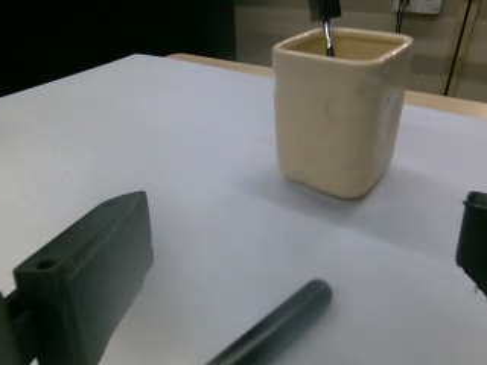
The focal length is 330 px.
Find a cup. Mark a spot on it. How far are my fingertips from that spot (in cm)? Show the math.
Where the fingertips would meet: pixel (299, 201), depth ≈ 11.2 cm
Cup: pixel (341, 110), depth ≈ 21.2 cm
Ahead = object depth - fingertip depth = 21.2 - 11.2 = 10.0 cm
Right of the fingertips ≈ 3.5 cm
Down from the fingertips ≈ -5.2 cm
Straight-line distance = sqrt(ahead^2 + right^2 + down^2) = sqrt(10.0^2 + 3.5^2 + (-5.2)^2) = 11.8 cm
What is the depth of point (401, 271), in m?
0.203
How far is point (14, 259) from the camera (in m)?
0.228
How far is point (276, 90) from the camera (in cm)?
24.0
